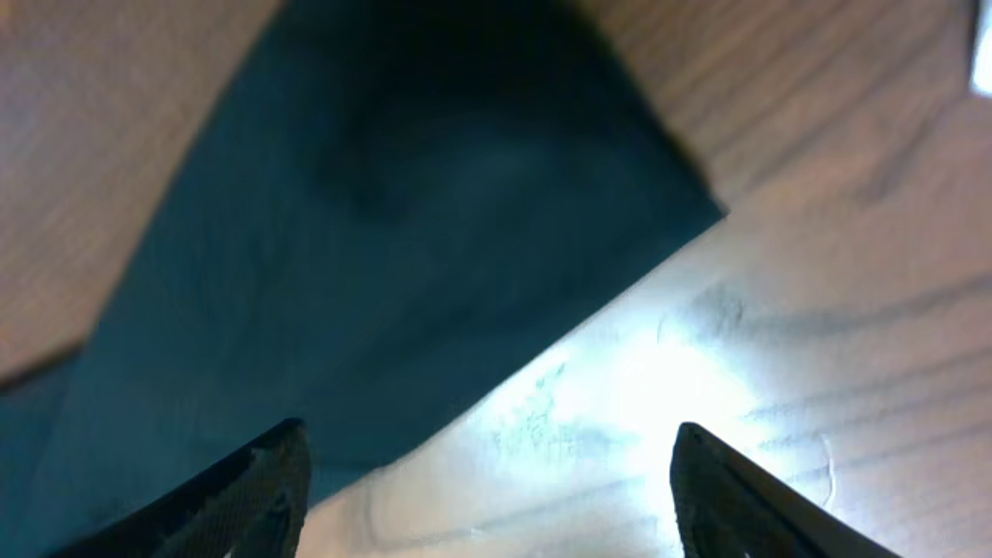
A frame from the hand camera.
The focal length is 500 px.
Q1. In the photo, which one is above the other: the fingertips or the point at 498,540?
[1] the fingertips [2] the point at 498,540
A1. 1

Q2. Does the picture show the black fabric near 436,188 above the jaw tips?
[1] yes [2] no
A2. 1

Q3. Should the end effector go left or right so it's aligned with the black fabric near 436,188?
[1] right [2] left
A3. 2

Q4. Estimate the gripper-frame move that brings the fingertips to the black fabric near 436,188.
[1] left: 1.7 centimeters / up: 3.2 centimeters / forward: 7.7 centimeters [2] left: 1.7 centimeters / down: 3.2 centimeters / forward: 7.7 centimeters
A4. 1

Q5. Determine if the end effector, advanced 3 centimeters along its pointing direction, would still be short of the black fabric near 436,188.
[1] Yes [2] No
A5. 1

